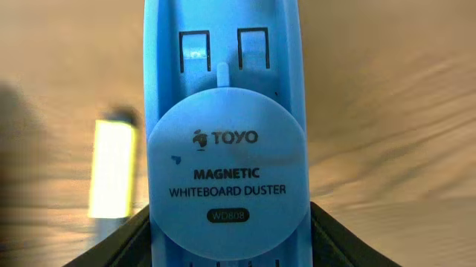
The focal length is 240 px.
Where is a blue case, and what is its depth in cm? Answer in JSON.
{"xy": [224, 75], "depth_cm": 7.6}
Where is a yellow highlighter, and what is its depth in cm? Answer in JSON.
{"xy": [111, 189], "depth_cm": 19.2}
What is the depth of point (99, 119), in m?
0.210
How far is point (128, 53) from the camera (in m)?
0.214
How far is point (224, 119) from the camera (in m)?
0.069
